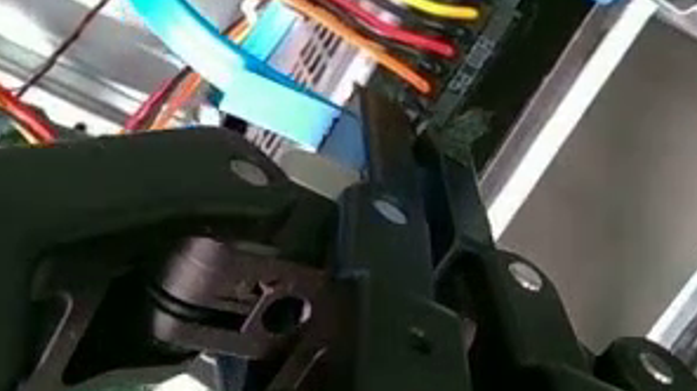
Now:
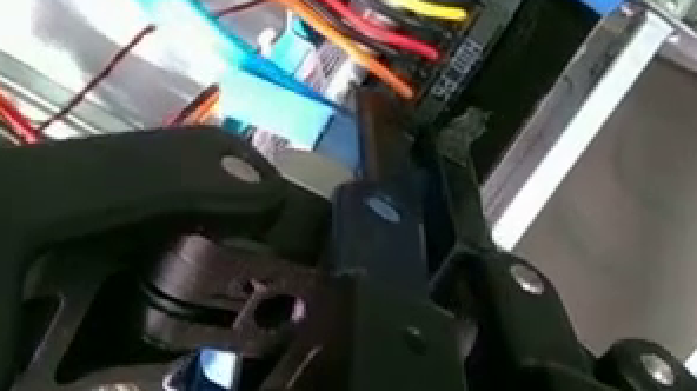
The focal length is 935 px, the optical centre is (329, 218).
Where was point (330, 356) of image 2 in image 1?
on the gripper
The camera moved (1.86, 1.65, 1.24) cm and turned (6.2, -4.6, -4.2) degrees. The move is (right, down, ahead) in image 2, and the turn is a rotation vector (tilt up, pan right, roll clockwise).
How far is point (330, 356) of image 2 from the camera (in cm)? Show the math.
Same point in image 1: it moves with the camera, so can't triangulate
Estimated depth ~ 9.1 cm
